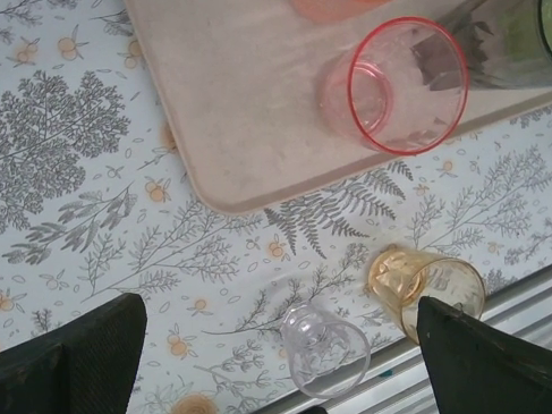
the pink-rimmed tumbler at <395, 93> distance (gripper tips): 0.278 m
the pale pink tray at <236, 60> side-to-side offset from the jaws: 0.034 m left
gripper advance to level with the pale pink tray: 0.244 m
sideways offset of the floral table cloth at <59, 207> from fingertips: 0.167 m left
